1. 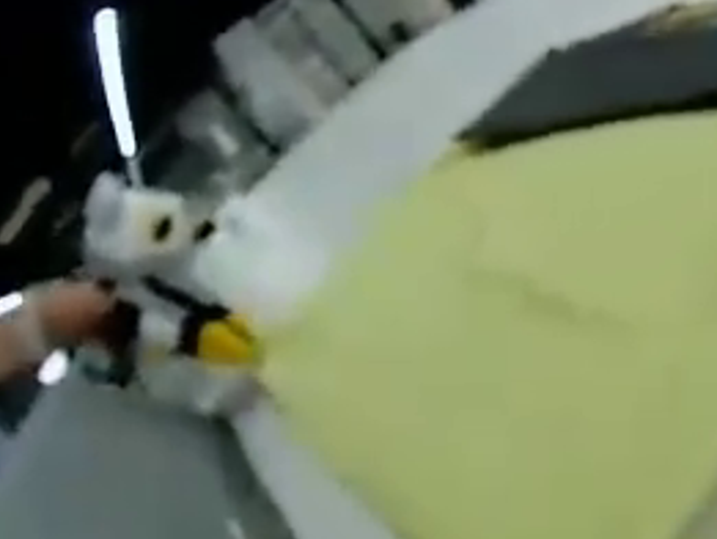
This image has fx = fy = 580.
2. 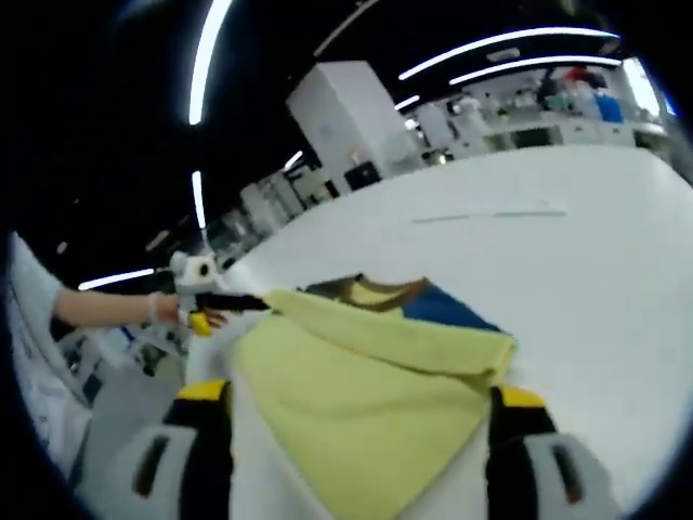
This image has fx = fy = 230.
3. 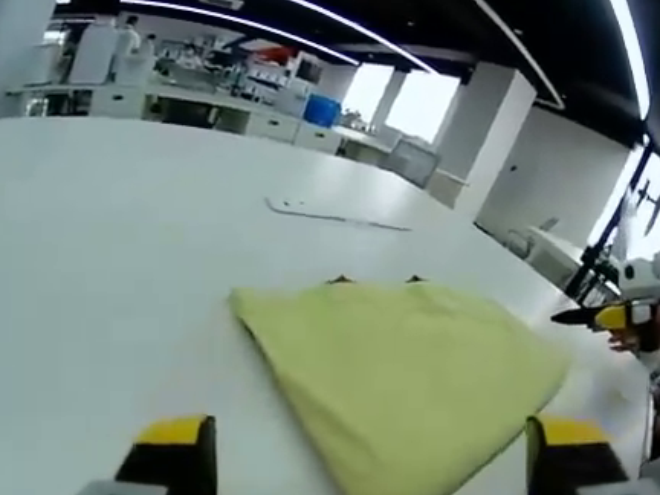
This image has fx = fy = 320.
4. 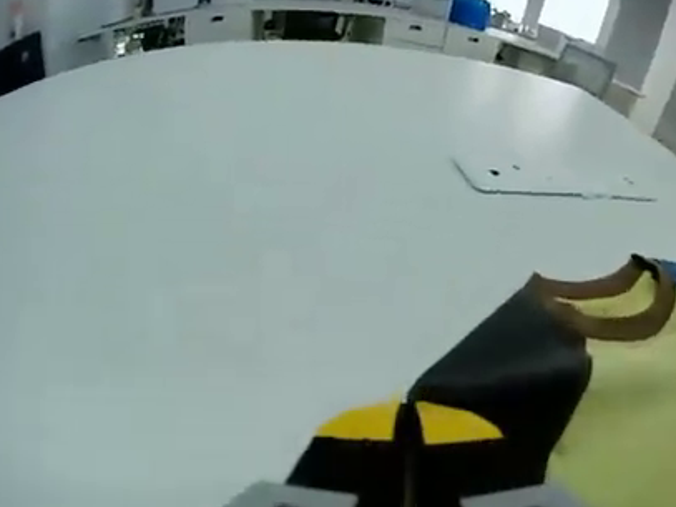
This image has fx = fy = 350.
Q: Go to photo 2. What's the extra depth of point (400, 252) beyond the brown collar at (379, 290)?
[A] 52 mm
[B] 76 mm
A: [B]
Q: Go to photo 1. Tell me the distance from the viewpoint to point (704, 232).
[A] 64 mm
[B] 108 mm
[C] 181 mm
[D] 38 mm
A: [C]
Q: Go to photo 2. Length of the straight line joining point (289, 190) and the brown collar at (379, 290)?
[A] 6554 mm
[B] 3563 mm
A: [A]
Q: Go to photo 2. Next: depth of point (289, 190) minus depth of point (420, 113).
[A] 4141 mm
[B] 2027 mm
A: [A]
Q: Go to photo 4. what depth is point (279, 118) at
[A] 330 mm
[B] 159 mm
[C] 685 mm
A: [A]
